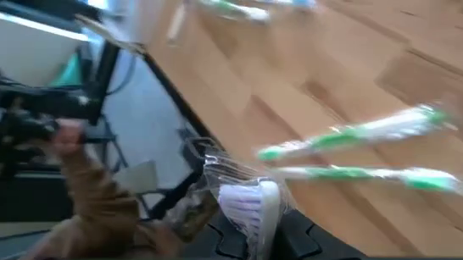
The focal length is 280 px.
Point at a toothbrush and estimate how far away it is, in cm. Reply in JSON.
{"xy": [422, 118], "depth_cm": 23.1}
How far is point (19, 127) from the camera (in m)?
0.49
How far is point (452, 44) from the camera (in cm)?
21.9
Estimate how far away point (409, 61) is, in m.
0.24
